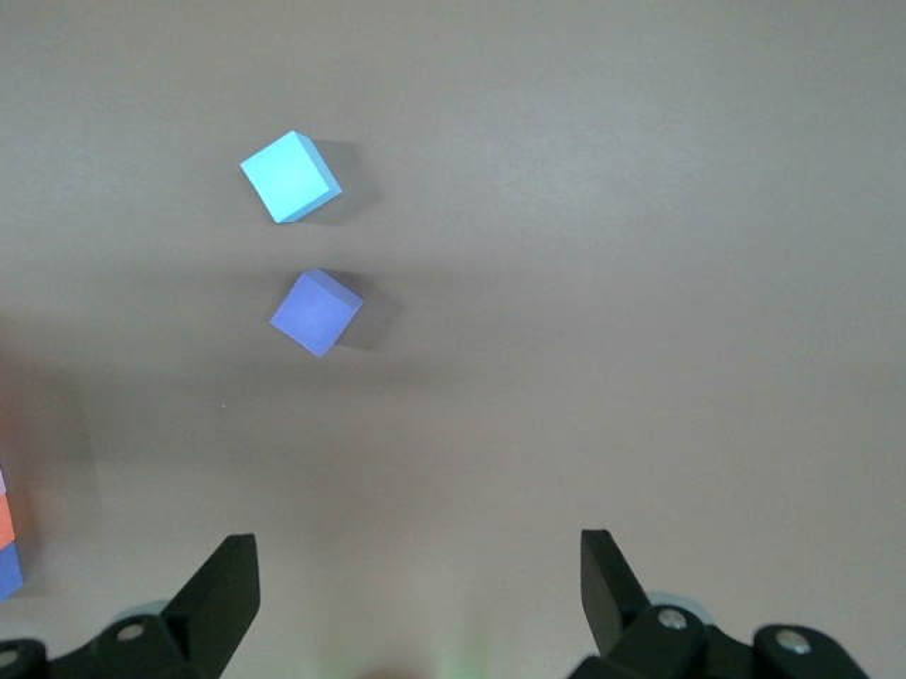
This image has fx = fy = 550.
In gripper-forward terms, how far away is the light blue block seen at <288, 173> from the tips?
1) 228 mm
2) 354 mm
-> 2
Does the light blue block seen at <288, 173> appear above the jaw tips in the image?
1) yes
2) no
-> 1
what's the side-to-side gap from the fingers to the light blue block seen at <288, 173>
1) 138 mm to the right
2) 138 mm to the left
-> 2
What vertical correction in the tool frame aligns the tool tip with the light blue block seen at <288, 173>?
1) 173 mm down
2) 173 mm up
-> 2
